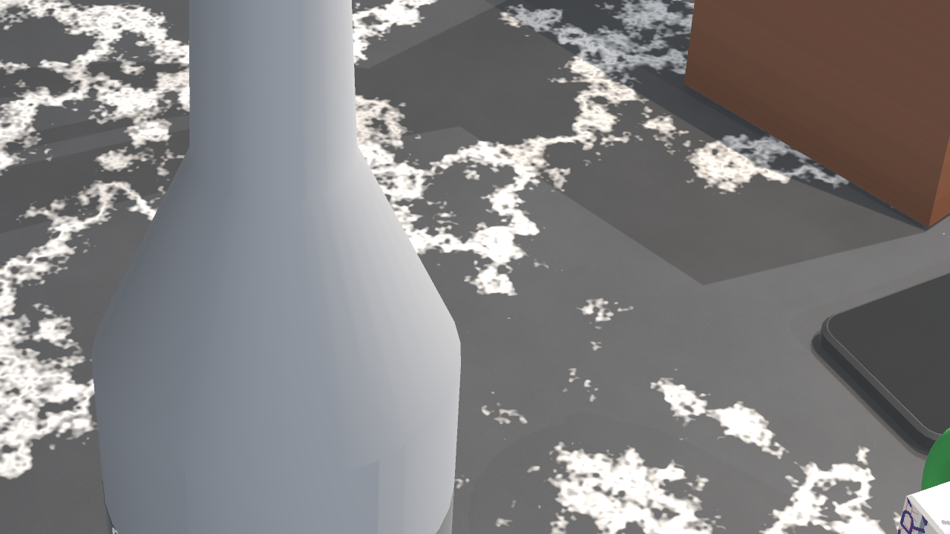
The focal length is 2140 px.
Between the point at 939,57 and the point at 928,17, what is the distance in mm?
15

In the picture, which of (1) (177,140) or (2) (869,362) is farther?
(1) (177,140)

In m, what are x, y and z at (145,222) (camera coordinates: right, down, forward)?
(-0.118, -0.016, 0.768)

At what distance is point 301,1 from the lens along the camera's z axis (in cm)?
37.3

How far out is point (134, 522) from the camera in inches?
17.23

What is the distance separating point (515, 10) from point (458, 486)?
0.909 feet

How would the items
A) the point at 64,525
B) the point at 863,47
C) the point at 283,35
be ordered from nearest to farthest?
the point at 283,35 < the point at 64,525 < the point at 863,47

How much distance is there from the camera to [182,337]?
409mm

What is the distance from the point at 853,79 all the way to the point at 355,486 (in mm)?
409

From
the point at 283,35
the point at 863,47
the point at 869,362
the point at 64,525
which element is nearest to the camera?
the point at 283,35

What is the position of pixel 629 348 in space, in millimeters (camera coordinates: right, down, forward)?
(53, 28, 727)

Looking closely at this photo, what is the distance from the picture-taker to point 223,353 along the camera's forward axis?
406mm

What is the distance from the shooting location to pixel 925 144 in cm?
76.6

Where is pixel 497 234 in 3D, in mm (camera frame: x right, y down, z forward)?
(8, -12, 771)

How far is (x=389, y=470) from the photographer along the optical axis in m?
0.423

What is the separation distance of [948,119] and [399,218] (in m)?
0.198

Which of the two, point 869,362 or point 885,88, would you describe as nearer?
point 869,362

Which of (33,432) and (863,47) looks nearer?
(33,432)

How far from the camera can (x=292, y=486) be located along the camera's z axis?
414 mm

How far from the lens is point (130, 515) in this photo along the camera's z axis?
0.438 metres

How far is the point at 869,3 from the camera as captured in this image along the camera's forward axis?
2.484ft

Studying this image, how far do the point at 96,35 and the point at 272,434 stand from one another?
0.478 metres

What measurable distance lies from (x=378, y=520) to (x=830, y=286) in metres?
0.361
